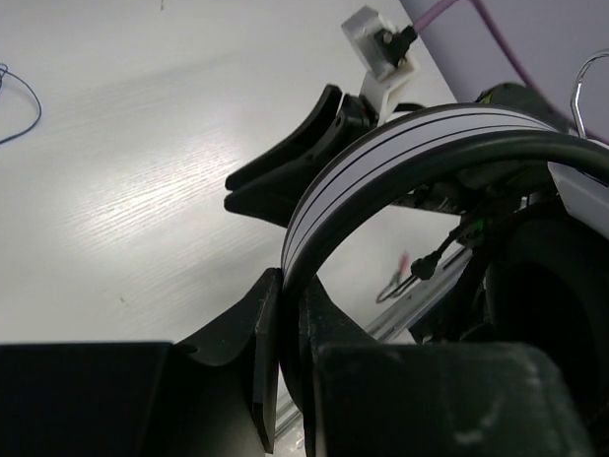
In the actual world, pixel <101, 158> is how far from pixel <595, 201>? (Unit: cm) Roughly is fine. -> 45 cm
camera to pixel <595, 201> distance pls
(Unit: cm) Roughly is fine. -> 12 cm
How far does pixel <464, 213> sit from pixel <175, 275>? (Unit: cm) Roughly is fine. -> 31 cm
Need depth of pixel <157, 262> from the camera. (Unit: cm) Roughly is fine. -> 43 cm
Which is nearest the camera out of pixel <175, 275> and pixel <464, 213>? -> pixel <464, 213>
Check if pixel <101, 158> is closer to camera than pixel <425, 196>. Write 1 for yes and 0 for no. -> 0
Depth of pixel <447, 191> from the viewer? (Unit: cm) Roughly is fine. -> 31 cm
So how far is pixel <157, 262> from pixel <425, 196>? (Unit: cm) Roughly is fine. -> 29 cm
